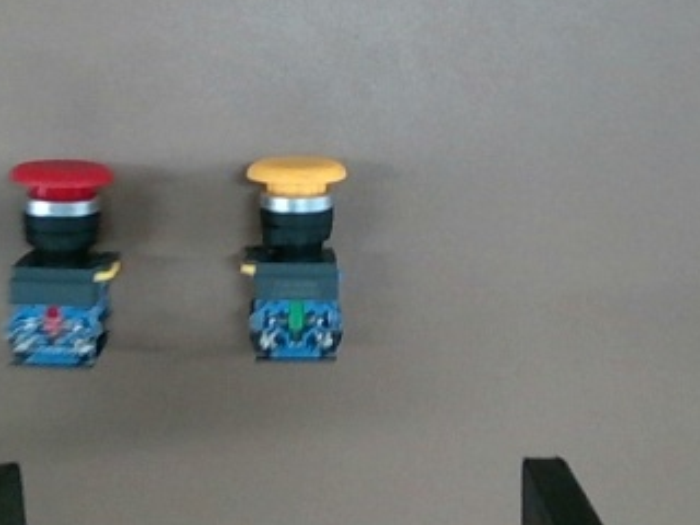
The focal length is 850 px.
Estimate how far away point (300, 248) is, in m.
0.337
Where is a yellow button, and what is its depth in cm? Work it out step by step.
Location: (287, 176)
Opposite edges: (248, 176), (344, 176)
Apparent size = 344 − 248 = 96 px
Physical size ≈ 3.8 cm
Distance from the camera = focal length × physical size ÷ apparent size = 850 × 3.8 ÷ 96 = 33.6 cm
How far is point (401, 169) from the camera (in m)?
0.357
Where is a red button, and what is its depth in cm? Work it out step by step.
Location: (53, 180)
Opposite edges: (12, 180), (112, 180)
Apparent size = 112 − 12 = 100 px
Physical size ≈ 3.7 cm
Distance from the camera = focal length × physical size ÷ apparent size = 850 × 3.7 ÷ 100 = 31.4 cm
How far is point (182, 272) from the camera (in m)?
0.355
